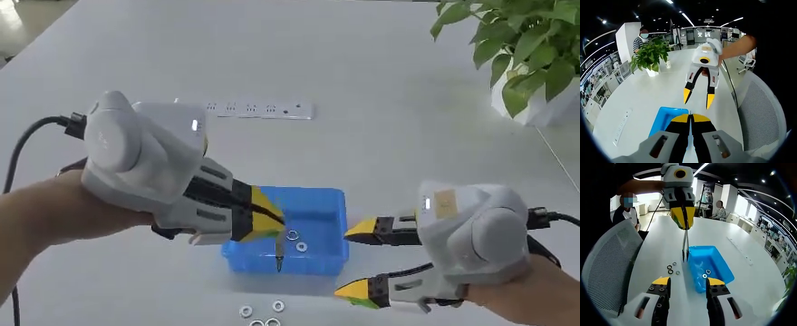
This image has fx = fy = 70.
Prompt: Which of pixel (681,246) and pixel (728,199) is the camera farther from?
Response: Pixel (728,199)

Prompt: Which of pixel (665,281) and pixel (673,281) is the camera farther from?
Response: Pixel (673,281)

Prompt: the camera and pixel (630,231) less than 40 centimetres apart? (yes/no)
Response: Yes

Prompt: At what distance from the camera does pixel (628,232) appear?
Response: 24.4 centimetres

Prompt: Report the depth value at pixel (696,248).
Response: 27.7 centimetres

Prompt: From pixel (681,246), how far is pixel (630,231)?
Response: 27.3 centimetres

